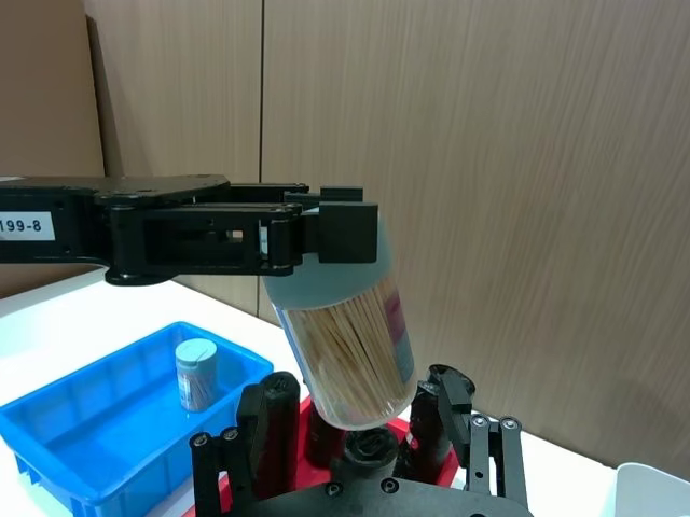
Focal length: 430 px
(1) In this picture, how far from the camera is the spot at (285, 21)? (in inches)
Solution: Looks like 22.8 in.
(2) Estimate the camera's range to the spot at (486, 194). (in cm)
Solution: Somewhere near 50.9 cm.
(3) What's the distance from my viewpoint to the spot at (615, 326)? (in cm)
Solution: The depth is 47.5 cm.
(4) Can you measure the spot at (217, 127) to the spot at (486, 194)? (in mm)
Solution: The distance is about 445 mm.
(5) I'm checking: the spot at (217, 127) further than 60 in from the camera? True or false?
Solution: False
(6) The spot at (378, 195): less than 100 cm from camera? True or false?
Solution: True
